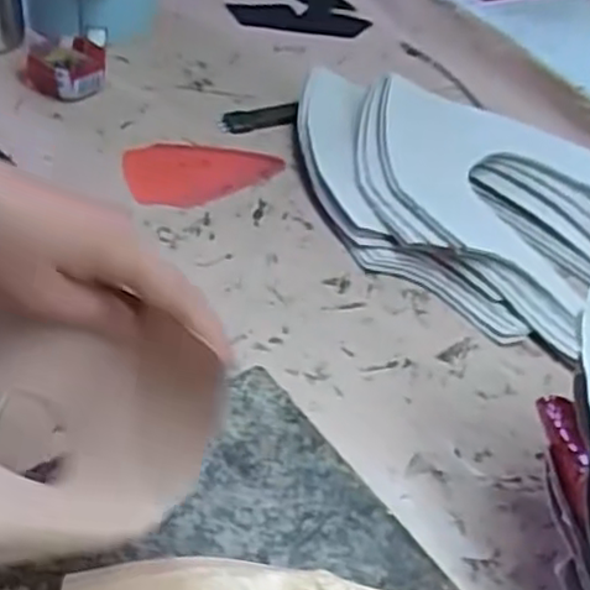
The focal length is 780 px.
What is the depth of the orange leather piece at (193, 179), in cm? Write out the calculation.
Endpoints: (121, 165), (285, 165)
Actual span ≈ 14.5 cm
Span in the image = 285 - 121 = 164 px
Depth = focal length · actual span / span in the image = 780 · 14.5 / 164 = 69.0 cm
